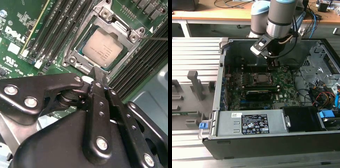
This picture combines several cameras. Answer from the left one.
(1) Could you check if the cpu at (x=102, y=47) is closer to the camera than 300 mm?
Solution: yes
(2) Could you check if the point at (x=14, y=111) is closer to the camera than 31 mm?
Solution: no
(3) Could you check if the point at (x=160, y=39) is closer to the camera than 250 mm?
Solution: yes
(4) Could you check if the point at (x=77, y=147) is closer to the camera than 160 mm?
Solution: yes
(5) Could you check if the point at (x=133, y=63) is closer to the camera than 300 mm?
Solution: yes
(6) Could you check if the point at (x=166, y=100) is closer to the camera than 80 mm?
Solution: no
